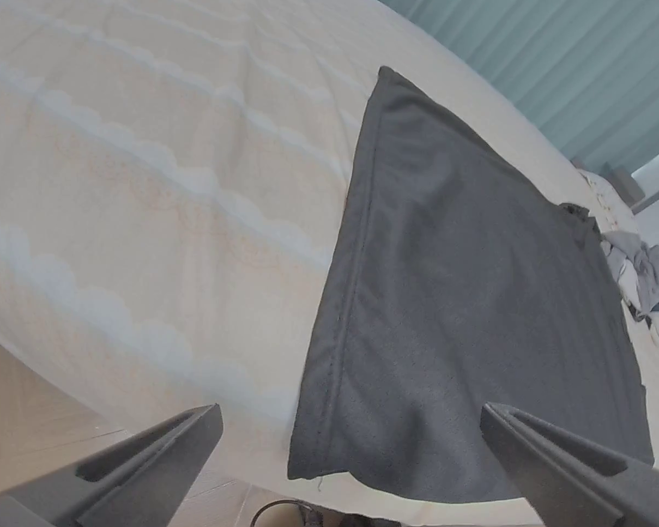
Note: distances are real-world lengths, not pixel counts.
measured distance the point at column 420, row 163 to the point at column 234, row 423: 24 centimetres
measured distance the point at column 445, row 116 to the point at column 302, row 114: 23 centimetres
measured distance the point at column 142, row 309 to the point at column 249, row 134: 12 centimetres
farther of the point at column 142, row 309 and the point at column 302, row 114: The point at column 302, row 114
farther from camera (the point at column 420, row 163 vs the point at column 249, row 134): The point at column 420, row 163
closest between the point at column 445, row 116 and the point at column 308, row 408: The point at column 308, row 408
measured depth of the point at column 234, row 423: 10 centimetres
